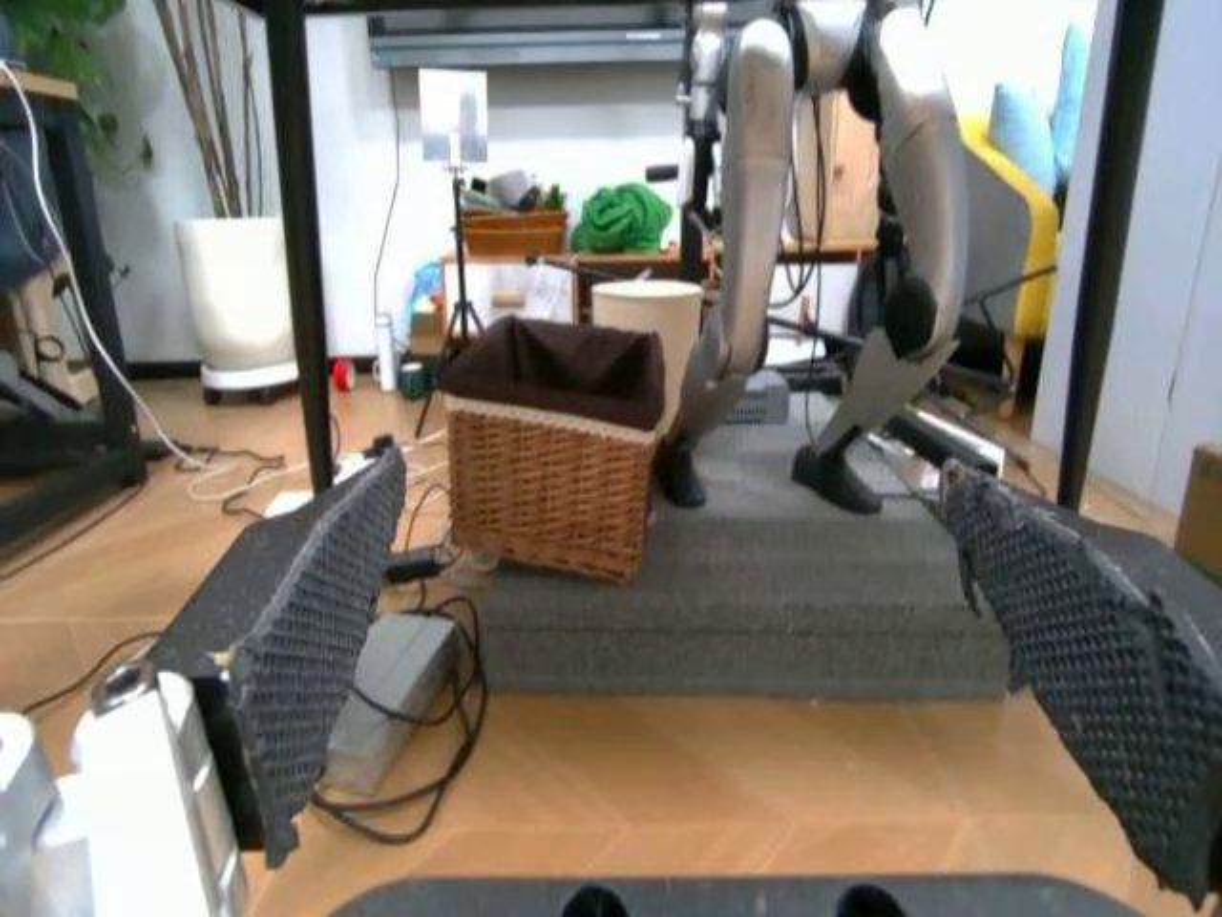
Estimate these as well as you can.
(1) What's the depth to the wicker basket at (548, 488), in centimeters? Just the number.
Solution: 90.4
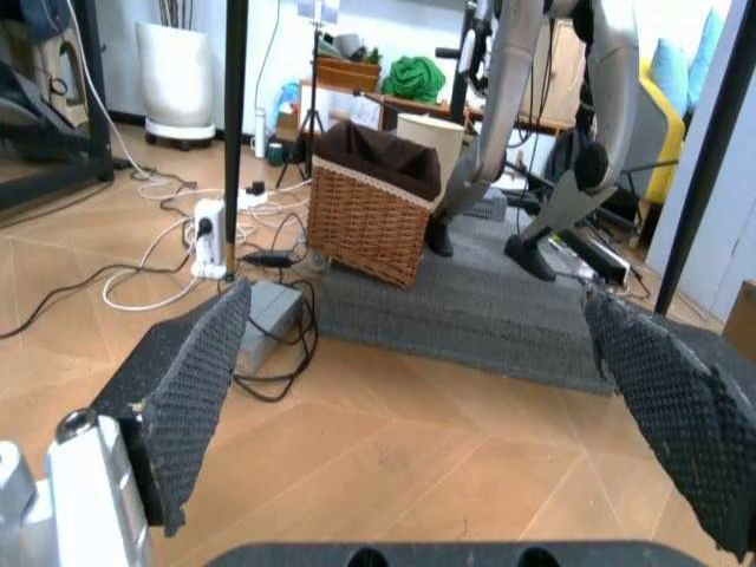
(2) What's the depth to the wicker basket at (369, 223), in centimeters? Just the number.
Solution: 94.6
